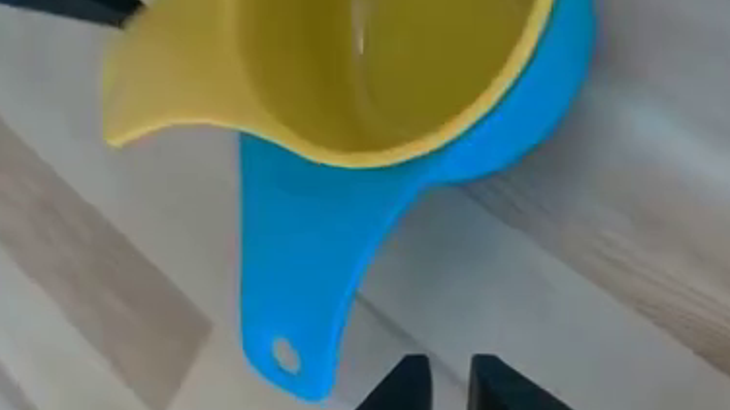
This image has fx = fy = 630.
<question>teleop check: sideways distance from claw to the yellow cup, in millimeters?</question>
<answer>left: 42</answer>
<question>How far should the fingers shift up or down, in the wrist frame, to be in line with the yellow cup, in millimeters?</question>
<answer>up: 52</answer>
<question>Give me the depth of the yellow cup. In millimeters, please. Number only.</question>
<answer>130</answer>
